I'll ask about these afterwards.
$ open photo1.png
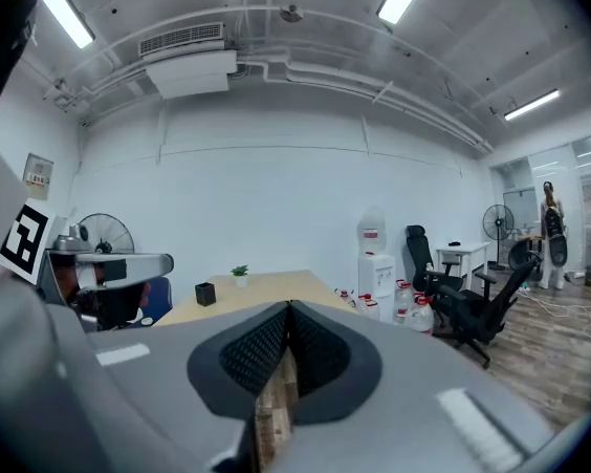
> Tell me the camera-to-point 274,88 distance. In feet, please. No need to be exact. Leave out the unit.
5
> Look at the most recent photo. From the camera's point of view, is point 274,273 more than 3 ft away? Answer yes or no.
Yes
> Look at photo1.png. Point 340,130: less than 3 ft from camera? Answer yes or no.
No
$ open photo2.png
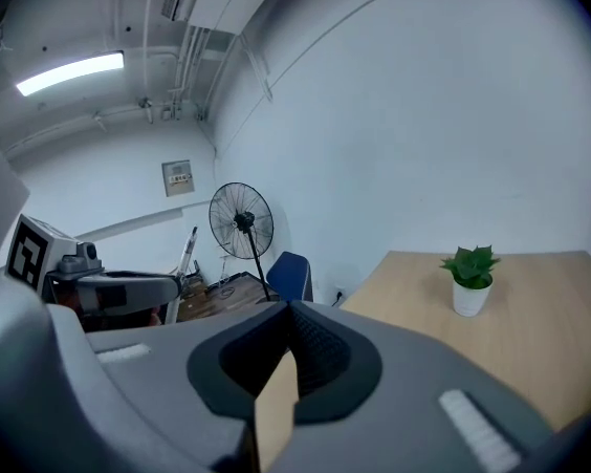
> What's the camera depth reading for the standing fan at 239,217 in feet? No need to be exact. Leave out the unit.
5
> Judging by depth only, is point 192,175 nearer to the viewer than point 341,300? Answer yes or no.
No
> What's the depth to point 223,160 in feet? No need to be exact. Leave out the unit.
7
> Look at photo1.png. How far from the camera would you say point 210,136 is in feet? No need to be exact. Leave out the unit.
5
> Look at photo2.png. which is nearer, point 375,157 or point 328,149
point 375,157
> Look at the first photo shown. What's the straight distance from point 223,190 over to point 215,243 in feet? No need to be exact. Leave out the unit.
2
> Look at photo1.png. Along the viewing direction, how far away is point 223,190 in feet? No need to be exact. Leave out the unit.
5
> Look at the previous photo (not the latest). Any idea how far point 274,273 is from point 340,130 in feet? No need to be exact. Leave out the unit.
6
